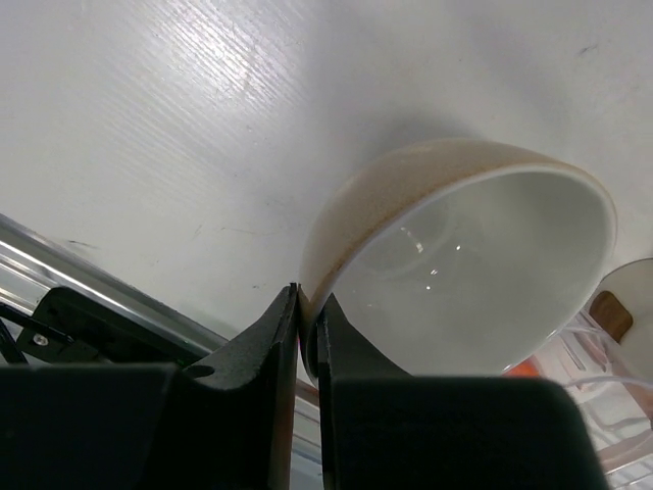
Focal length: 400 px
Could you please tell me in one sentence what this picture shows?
A dark two-fingered gripper is holding the rim of a bowl or cup with a pale interior and a tan exterior above a scuffed white surface.
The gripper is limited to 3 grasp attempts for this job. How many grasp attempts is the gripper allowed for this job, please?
3 grasp attempts
What's the depth to point 153,137? Use a full sentence.
As far as I can tell, point 153,137 is 209 millimeters from the camera.
Is point 523,311 less than 93 millimeters out from the lens? Answer yes or no.
No
how far behind point 446,37, depth-wise, is point 188,242? Use a full sentence.
From the viewpoint, point 188,242 is farther than point 446,37 by approximately 64 millimeters.
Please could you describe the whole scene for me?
A black gripper at the bottom of the view pinches the rim of a tan vessel with a smooth, pale interior. Beneath it is a white surface with scuffs and marks, with a shiny metallic edge at the lower left. At the lower right there are partly visible items, including something clear, a patch of orange-red and a white wire-like rack.
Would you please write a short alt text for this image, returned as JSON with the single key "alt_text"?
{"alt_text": "Close-up of a black gripper pinching the rim of a tan and white vessel over a white surface"}
Report the depth value at the point seen at 470,255. Use a full sentence.
The point seen at 470,255 has a depth from the camera of 186 millimeters.
